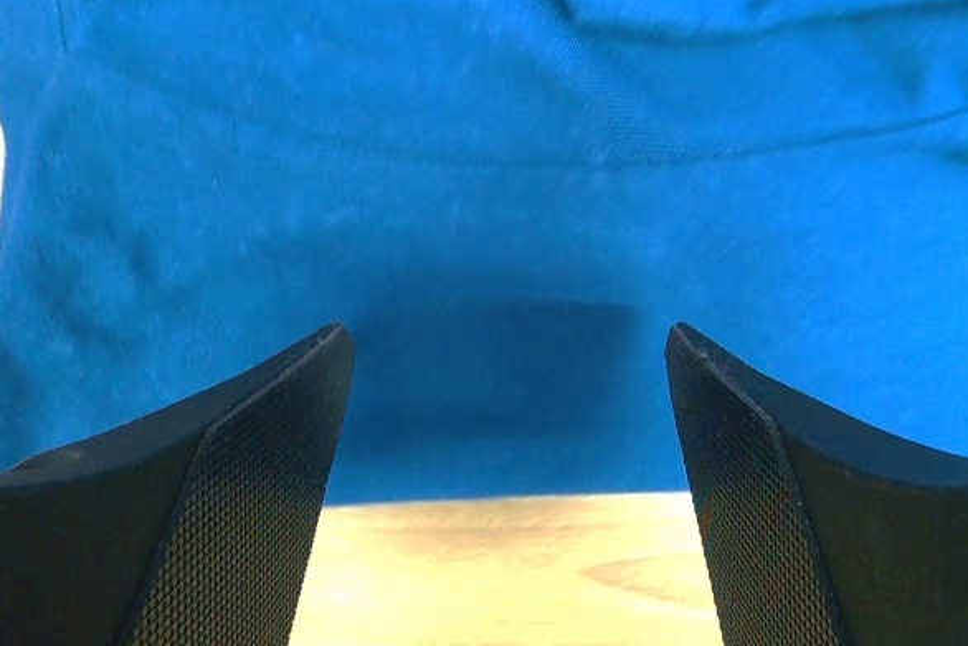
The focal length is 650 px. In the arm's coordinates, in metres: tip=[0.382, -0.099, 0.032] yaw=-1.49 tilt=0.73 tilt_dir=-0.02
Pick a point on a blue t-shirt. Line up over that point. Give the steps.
Blue t-shirt: pixel (507, 116)
Where the gripper would land: (503, 326)
Error right in the image ≈ 0.002 m
Error up in the image ≈ 0.051 m
Image right, in the arm's axes = (cos(yaw), sin(yaw)) = (cos(-1.49), sin(-1.49)) = (0.081, -0.997)
Image up, in the arm's axes = (-sin(yaw), cos(yaw)) = (0.997, 0.081)
Move = error right × image right + error up × image up = 0.002 × (0.081, -0.997) + 0.051 × (0.997, 0.081) = (0.051, 0.002) m
Goal = tip + move = (0.382, -0.099) + (0.051, 0.002) = (0.433, -0.097) m
Distance to move = √(0.051² + 0.002²) = 0.051 m
Lined up to begin with (within 0.02 m)? 0.051 ≥ 0.02, so no
